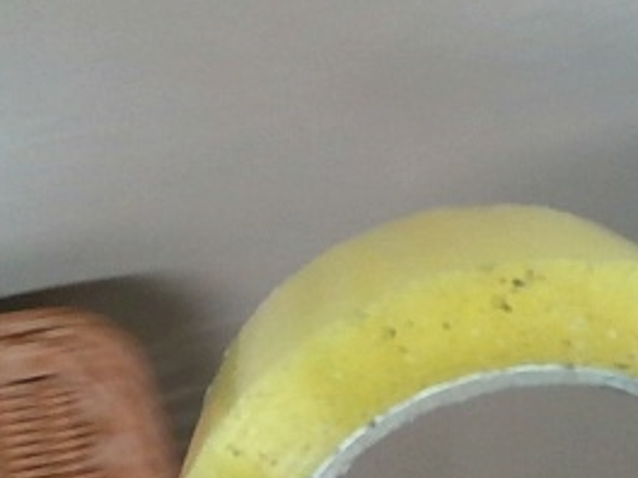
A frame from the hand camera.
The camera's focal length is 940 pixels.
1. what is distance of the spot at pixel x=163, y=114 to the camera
~381 millimeters.
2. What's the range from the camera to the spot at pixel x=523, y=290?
~125 millimeters.
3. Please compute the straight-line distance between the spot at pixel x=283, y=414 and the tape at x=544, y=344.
~36 millimeters.
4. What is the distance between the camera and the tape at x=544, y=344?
~126 millimeters.
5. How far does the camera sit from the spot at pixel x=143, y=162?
~383 millimeters.
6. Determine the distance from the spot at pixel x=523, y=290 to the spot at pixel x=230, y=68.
~274 millimeters.
